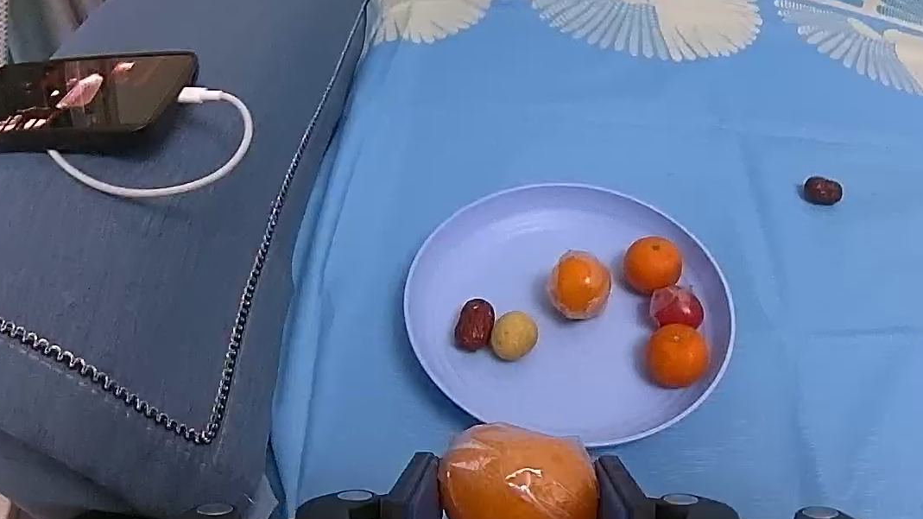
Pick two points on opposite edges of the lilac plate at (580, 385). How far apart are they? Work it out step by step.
True size ≈ 20.1 cm
Opposite edges: (409, 272), (731, 349)
Apparent size = √((731 - 409)² + (349 - 272)²) = 331 px
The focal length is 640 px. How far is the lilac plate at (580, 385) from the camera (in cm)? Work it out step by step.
Depth = focal length · true size / apparent size = 640 · 20.1 / 331 = 38.9 cm
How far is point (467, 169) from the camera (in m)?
0.490
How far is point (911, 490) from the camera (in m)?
0.330
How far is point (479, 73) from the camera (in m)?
0.575
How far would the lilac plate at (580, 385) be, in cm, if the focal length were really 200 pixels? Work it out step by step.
Depth = focal length · true size / apparent size = 200 · 20.1 / 331 = 12.1 cm
